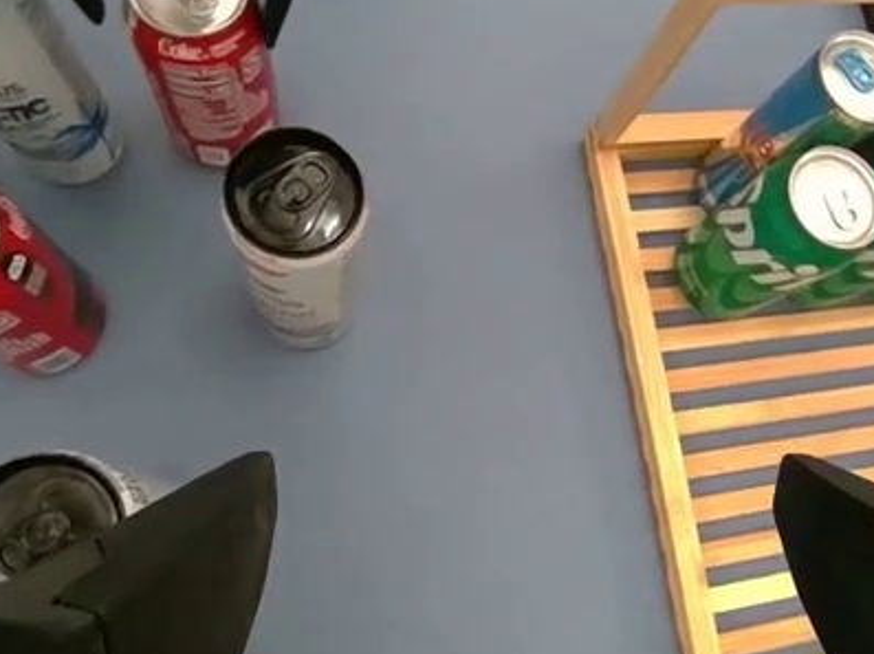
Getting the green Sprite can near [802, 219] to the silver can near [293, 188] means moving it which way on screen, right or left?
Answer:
left
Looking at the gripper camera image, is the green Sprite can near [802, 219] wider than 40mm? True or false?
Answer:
True
